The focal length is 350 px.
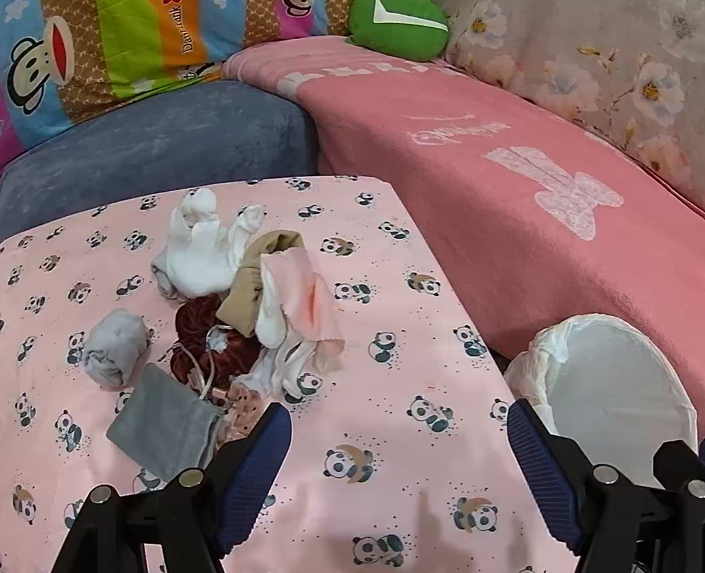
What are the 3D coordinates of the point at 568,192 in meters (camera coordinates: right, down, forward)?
(0.343, -0.161, 0.480)

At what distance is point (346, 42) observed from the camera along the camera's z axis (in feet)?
3.277

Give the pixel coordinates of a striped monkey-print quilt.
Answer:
(135, 12)

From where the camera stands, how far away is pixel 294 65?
29.61 inches

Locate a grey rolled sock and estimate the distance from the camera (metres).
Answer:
(112,347), 0.222 metres

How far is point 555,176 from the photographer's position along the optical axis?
0.511 m

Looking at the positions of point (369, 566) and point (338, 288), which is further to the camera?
point (338, 288)

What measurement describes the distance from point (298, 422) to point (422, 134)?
1.525 feet

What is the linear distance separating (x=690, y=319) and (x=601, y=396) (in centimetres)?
18.4

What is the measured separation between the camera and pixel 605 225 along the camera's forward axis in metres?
0.430

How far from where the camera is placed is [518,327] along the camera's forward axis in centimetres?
46.7

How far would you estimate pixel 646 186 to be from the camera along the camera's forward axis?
59.9cm

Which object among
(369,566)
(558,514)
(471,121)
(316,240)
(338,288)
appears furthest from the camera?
(471,121)

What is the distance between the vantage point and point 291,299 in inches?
9.55

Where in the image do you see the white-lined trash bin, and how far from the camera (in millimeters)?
(616, 384), 360 millimeters

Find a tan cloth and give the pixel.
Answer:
(255,275)

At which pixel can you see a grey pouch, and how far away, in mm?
[166,430], 207 mm

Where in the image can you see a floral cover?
[650,52]

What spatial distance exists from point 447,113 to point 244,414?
645 millimetres

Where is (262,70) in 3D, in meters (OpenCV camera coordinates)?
(-0.248, -0.554, 0.763)

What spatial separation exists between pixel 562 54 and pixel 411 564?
1157 mm

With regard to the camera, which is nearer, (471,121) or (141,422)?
(141,422)

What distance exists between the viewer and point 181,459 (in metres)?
0.197
